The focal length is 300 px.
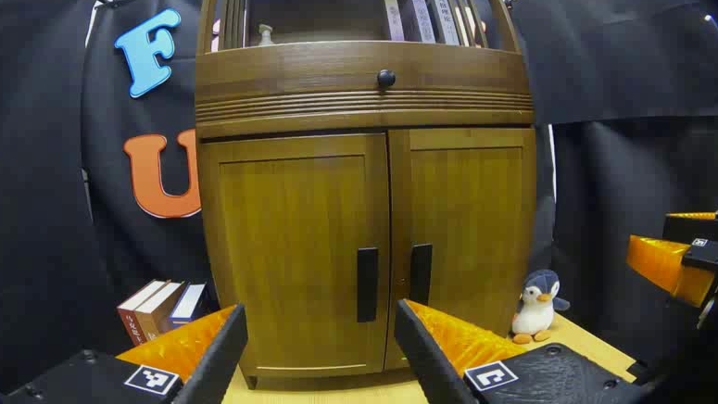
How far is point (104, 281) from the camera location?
2.293ft

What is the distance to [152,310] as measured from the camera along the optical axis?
1.335 feet

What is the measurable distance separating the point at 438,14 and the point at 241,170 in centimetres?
64.7

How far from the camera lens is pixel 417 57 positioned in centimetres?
40.7

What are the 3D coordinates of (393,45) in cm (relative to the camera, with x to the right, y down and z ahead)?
(6.0, -27.3, 40.1)

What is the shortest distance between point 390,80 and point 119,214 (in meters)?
0.95

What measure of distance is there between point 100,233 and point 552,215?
1.85 meters

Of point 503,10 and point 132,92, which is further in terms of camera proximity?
point 132,92

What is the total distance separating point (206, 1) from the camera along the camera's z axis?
340mm

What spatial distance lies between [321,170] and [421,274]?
24.5cm

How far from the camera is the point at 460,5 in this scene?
0.55 meters

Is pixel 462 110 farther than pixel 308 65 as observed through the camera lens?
Yes

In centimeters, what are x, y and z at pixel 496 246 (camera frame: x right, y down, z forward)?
(24.2, 9.1, 47.8)

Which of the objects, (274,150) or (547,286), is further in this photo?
(547,286)

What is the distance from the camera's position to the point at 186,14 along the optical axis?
2.291ft

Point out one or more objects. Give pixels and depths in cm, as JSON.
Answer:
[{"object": "dark vertical handle", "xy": [367, 284], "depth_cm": 43.3}, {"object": "matching handle", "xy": [421, 273], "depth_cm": 46.0}, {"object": "penguin toy", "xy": [537, 307], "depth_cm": 60.5}, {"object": "brown wooden shoe cabinet", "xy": [366, 119], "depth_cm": 40.7}, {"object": "round knob", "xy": [386, 79], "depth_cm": 38.9}]

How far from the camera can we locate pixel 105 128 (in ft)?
2.26

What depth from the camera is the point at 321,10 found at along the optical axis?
713 millimetres
